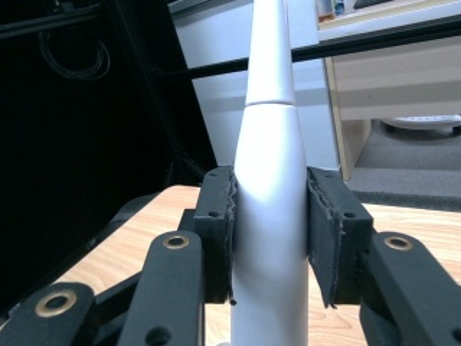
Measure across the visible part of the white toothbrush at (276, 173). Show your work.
Actual size ≈ 2.2 cm
Opposite edges: (235, 173), (306, 173)
Apparent size = 306 - 235 = 71 px
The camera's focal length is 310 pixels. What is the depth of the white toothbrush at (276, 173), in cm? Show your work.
Distance = focal length × actual size / apparent size = 310 × 2.2 / 71 = 9.6 cm
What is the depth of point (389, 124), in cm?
179.9
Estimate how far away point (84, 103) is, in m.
0.85
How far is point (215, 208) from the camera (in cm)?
7.7
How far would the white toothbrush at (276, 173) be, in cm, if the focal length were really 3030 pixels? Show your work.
Distance = focal length × actual size / apparent size = 3030 × 2.2 / 71 = 93.9 cm
